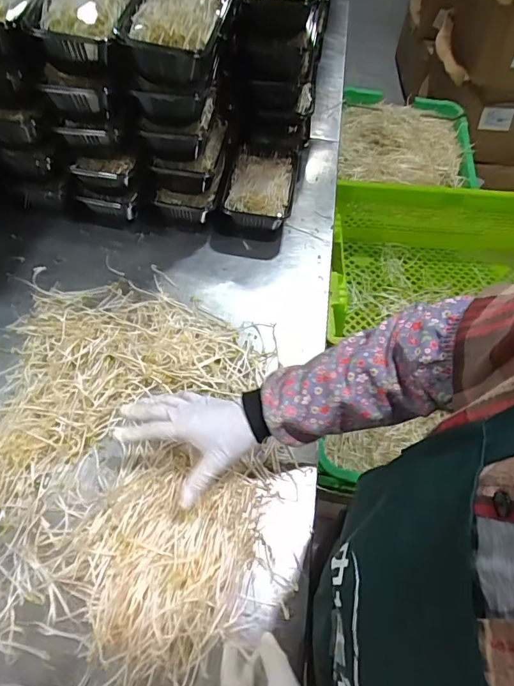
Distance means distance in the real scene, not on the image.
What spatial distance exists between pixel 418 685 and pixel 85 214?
788mm

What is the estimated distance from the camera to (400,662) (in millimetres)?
272

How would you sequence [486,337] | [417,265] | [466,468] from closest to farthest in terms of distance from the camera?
[466,468]
[486,337]
[417,265]

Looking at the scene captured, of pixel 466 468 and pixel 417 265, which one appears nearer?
pixel 466 468

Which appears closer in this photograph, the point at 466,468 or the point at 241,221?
the point at 466,468

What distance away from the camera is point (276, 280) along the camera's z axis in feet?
2.51

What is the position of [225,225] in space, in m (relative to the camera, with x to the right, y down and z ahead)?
(-0.057, -0.213, 0.799)

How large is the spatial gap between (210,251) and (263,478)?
395 millimetres

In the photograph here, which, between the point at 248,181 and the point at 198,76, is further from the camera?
the point at 248,181

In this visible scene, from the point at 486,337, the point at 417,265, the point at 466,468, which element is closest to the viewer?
the point at 466,468

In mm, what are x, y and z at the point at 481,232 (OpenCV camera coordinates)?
(546, -272, 1100)

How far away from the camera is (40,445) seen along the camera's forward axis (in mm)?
584

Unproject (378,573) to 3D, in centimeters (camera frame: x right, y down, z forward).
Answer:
(8.3, 15.7, 31.9)

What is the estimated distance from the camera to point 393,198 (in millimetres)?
1026

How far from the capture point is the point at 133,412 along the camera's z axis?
0.54 meters

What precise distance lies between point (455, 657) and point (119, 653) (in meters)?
0.39

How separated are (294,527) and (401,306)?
2.106 feet

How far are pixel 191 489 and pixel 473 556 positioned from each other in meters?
0.30

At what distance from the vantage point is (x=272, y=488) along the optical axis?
597 millimetres

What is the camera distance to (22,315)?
686 mm

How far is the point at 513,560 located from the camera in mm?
247

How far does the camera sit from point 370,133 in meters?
1.37

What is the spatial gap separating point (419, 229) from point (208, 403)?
0.81m
